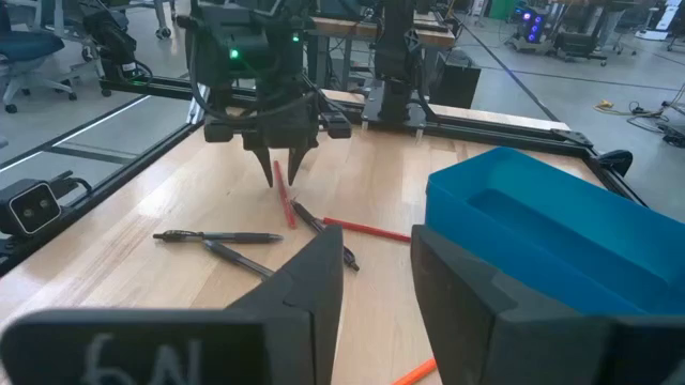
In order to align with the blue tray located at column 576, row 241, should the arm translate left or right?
right

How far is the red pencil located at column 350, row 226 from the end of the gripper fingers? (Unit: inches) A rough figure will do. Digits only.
13

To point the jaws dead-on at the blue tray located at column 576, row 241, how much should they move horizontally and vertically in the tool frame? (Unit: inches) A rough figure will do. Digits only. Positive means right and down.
12, 6

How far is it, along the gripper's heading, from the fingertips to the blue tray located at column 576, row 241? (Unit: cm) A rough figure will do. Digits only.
30

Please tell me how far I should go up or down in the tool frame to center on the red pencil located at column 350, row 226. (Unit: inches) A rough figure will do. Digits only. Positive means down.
5

